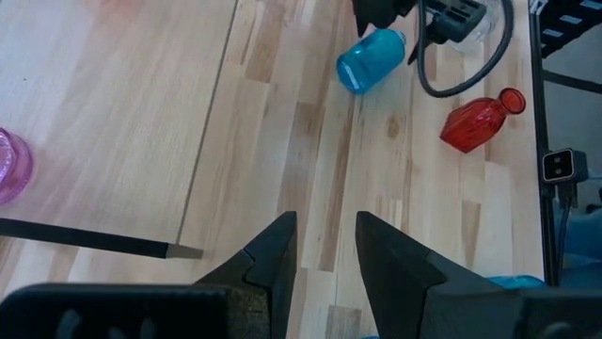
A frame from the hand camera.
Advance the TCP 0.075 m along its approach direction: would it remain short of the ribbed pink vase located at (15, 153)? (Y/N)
Y
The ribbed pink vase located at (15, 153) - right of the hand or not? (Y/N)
N
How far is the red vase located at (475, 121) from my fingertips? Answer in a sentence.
Distance from the claw tips to the red vase located at (475, 121) is estimated at 0.400 m.
